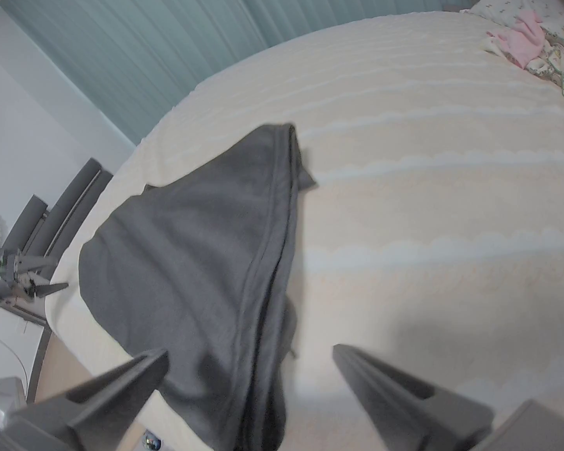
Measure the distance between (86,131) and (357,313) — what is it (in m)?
2.42

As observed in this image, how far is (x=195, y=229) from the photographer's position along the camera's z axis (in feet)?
0.51

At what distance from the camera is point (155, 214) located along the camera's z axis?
0.609ft

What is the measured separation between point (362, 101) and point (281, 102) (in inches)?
5.33

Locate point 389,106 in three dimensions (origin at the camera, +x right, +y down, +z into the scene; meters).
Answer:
(0.121, -0.131, 0.199)

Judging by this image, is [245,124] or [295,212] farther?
[245,124]

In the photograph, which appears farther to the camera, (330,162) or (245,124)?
(245,124)

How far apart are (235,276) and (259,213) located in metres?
0.05

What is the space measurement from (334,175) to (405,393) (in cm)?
14.8

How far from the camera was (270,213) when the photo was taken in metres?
0.14

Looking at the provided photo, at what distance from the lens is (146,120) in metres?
1.62

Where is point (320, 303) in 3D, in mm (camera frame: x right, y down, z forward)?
(22, 43, 107)

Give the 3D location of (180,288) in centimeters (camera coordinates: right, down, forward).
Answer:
(-7.3, 4.5, 12.9)

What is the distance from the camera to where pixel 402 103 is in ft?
0.64

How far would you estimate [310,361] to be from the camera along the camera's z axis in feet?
0.29

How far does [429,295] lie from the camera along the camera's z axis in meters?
0.09

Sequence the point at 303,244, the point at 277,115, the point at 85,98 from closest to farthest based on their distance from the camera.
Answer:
1. the point at 303,244
2. the point at 277,115
3. the point at 85,98

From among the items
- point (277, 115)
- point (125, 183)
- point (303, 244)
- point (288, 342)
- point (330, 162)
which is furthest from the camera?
point (125, 183)

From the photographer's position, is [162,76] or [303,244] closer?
[303,244]

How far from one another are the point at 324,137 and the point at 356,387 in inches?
8.11

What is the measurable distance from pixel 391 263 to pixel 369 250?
15 mm

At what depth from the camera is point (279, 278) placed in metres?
0.12

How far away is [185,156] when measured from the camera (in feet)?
1.05
